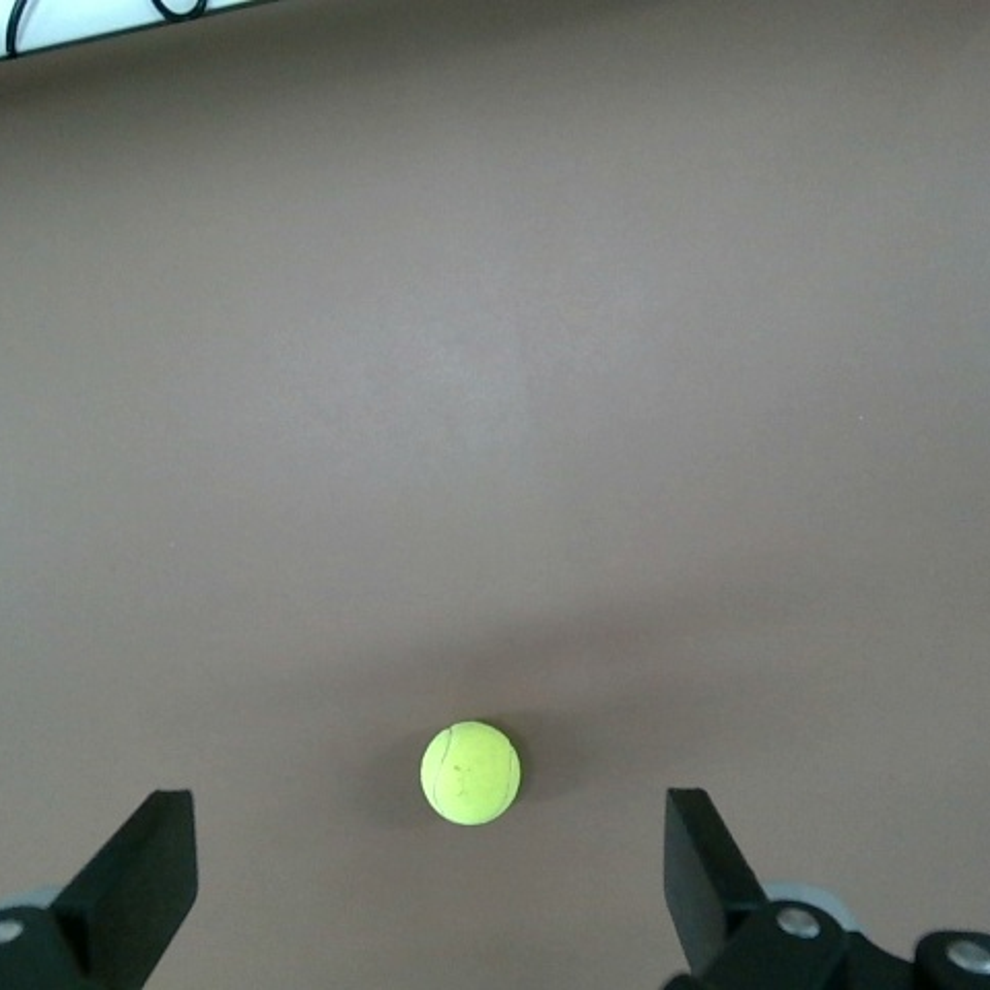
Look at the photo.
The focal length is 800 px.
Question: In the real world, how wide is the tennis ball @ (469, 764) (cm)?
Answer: 6.4

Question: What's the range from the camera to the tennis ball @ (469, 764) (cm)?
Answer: 50.8

